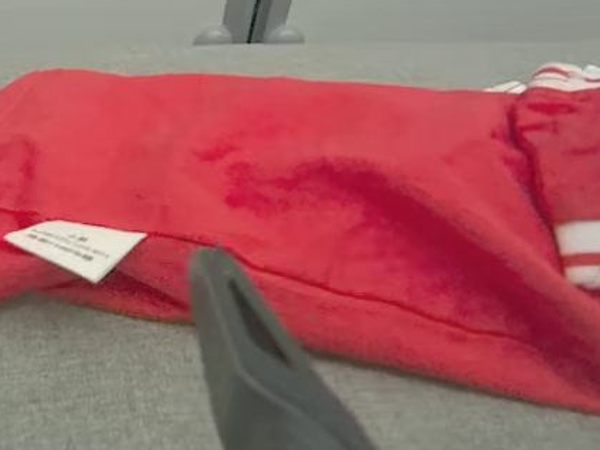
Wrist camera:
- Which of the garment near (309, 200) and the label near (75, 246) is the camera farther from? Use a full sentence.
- Between the garment near (309, 200) and the label near (75, 246), the greater distance from the camera belongs to the garment.
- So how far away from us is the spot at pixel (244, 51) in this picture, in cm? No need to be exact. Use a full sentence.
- The camera is separated from the spot at pixel (244, 51) by 37 cm.
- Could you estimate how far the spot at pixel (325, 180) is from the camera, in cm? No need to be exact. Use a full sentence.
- In this image, the depth of the spot at pixel (325, 180) is roughly 21 cm.
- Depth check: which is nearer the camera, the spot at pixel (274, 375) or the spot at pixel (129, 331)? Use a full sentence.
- In the comparison between the spot at pixel (274, 375) and the spot at pixel (129, 331), the closer to the camera is the spot at pixel (274, 375).
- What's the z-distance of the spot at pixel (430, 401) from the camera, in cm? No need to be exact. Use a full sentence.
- The scene depth at the spot at pixel (430, 401) is 20 cm.
